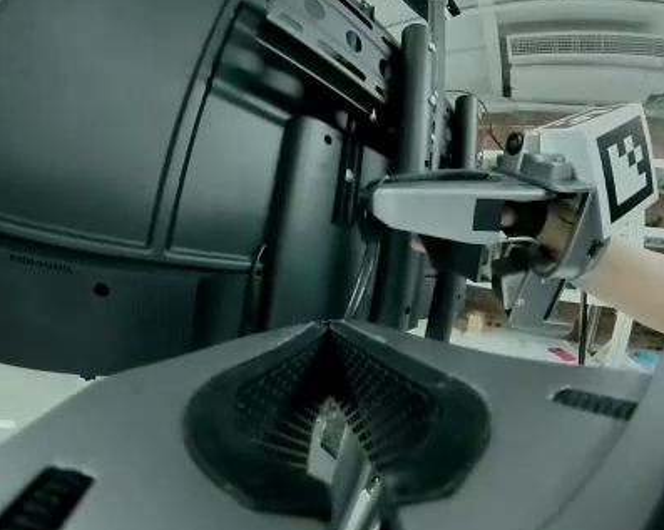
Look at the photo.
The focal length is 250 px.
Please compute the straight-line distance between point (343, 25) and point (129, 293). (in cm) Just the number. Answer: 37
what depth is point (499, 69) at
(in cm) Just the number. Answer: 144
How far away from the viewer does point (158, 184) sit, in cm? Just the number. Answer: 21
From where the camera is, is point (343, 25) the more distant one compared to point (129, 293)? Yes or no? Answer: Yes
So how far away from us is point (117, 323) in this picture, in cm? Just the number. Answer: 19
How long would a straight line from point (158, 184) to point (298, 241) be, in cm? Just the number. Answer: 17
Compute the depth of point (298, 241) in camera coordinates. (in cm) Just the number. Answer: 31
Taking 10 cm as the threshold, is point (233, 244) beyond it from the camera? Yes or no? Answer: Yes
